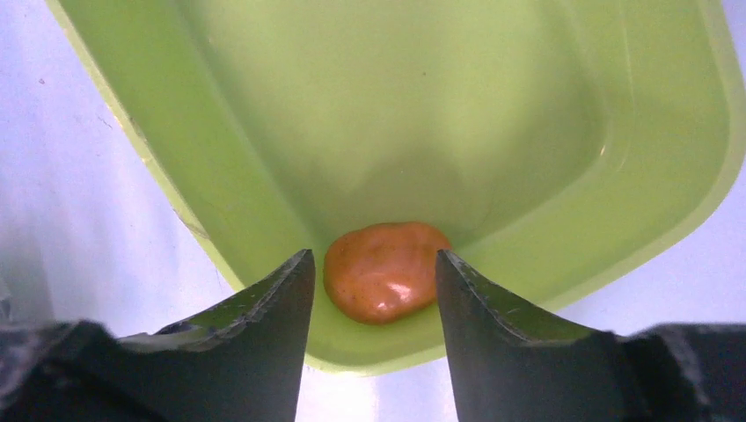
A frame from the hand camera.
Input: How far from the tips of my gripper is the lime-green plastic tray located at (522, 122)?
Output: 16.8 cm.
Input: Would you say the orange rounded toy fruit located at (379, 259) is less than 20 cm from the gripper's fingertips? (yes/no)
Output: Yes.
